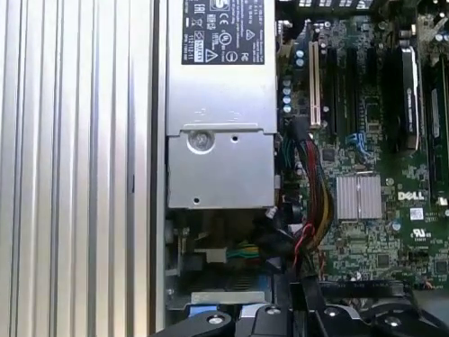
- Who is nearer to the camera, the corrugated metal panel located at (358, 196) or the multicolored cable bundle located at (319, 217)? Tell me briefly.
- Should be the multicolored cable bundle.
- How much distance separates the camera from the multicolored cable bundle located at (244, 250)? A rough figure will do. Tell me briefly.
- Roughly 286 mm.
